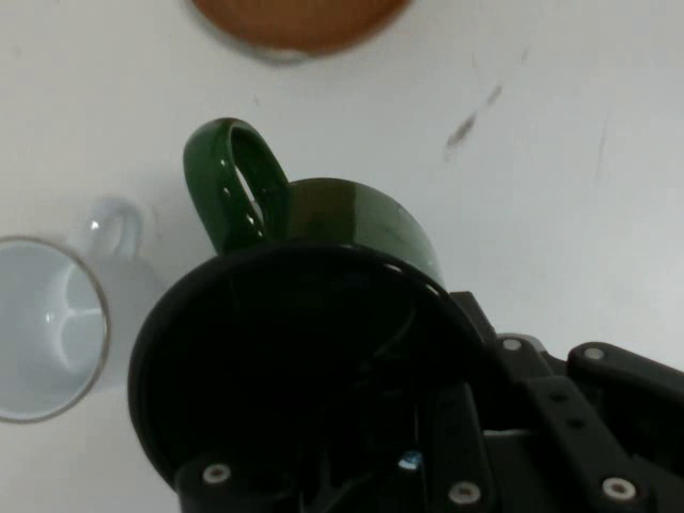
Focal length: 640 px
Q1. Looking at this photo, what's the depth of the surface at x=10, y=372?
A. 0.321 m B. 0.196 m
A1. A.

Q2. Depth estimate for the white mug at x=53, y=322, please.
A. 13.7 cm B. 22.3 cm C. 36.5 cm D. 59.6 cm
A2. C.

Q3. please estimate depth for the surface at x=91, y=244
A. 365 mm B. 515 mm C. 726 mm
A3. A.

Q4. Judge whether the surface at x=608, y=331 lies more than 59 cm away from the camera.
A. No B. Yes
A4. A.

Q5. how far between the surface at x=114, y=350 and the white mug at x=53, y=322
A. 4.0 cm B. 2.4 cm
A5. A.

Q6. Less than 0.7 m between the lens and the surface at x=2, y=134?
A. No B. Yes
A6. B.

